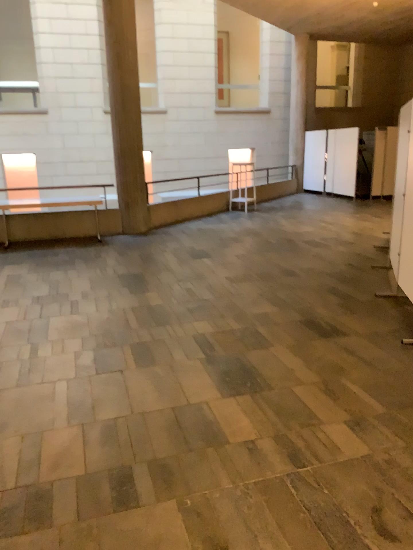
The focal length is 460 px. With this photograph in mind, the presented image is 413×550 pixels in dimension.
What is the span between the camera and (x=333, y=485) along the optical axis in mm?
2119

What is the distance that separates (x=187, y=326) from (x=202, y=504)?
6.82 feet

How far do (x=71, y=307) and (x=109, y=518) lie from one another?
111 inches

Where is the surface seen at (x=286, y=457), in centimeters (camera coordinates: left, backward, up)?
(-41, -232, -95)

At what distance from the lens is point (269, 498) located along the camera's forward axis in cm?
205

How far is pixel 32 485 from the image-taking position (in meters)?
2.17

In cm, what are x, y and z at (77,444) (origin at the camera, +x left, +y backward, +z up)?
(69, -246, -94)

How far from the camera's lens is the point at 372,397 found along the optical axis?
2842 mm

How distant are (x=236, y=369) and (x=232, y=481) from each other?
3.72ft

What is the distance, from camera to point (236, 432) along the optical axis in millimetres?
2549

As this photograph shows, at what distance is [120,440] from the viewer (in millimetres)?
2494

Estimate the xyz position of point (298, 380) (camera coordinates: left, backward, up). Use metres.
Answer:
(-0.62, -3.07, -0.74)

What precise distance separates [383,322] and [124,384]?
7.60 ft

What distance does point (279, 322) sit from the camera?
4.07 metres

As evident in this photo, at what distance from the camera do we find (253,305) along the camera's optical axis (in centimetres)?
449

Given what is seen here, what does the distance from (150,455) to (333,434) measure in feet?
3.23

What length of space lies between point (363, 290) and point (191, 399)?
268 centimetres

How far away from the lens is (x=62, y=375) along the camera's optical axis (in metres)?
3.22
